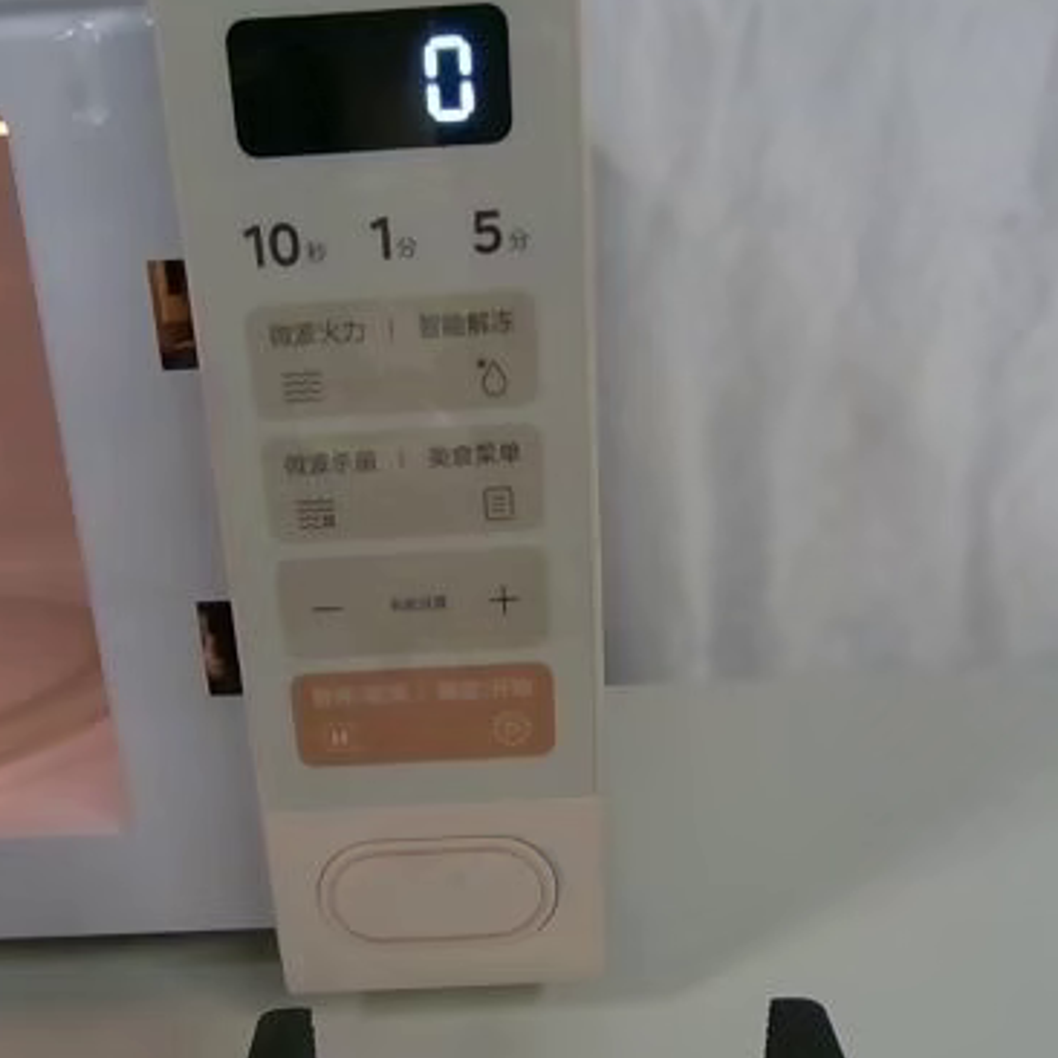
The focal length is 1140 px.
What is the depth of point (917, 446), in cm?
53.6
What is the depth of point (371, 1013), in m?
0.30
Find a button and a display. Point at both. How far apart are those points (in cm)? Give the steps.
Button: at (466, 886), depth: about 27.1 cm
Display: at (409, 76), depth: about 21.0 cm
Gap across the image: about 16.2 cm
Depth gap = 27.1 - 21.0 = 6.1 cm
Straight-line distance = sqrt(gap across the image^2 + depth gap^2) = sqrt(16.2^2 + 6.1^2) = 17.3 cm
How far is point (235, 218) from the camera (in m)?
0.22
